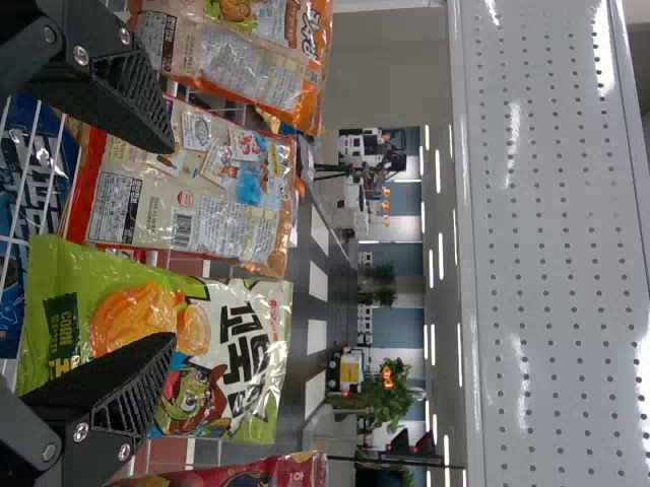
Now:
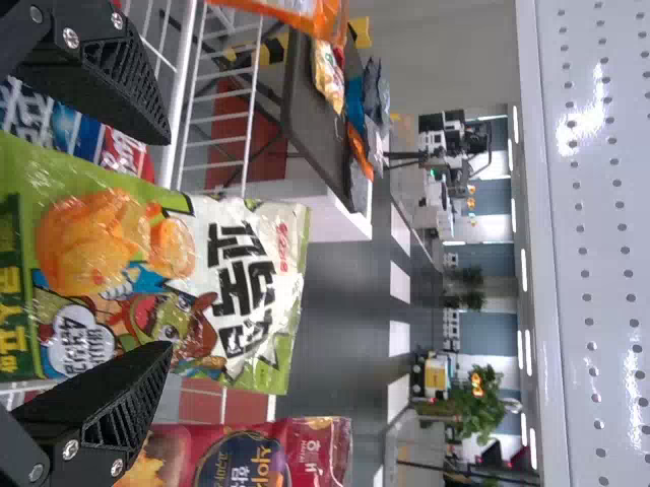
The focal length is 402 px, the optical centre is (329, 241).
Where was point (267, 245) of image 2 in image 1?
[263, 319]
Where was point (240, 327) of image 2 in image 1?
[243, 391]
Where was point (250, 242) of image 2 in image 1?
[251, 319]
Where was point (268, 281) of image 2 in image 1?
[264, 351]
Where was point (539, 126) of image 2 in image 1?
[469, 230]
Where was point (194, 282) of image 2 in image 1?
[210, 357]
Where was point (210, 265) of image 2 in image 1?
[222, 341]
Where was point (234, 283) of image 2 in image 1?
[239, 355]
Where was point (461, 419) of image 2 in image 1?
[373, 410]
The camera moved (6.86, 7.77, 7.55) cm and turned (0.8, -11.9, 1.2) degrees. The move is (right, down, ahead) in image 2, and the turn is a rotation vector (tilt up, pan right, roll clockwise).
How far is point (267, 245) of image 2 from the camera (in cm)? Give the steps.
Same point in image 1: (263, 319)
Lens distortion: small
With the camera's turn undone = (263, 319) rotated by (-0.8, 11.9, -1.2) degrees = (349, 324)
Parallax in x = 349 - 267 = 82 px
Pixels from centre = 349 - 329 = 20 px
Depth = (focal length × move right - pixels from centre × move ahead) / parallax = (402 × 6.86 - 20 × 7.55) / 82 = (2757.72 - 151) / 82 = 2606.72 / 82 = 31.8 cm
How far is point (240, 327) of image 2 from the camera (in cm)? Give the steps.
Same point in image 1: (243, 391)
Lens distortion: small
With the camera's turn undone = (243, 391) rotated by (-0.8, 11.9, -1.2) degrees = (331, 395)
Parallax in x = 331 - 240 = 91 px
Pixels from centre = 331 - 329 = 2 px
Depth = (focal length × move right - pixels from centre × move ahead) / parallax = (402 × 6.86 - 2 × 7.55) / 91 = (2757.72 - 15.1) / 91 = 2742.62 / 91 = 30.1 cm
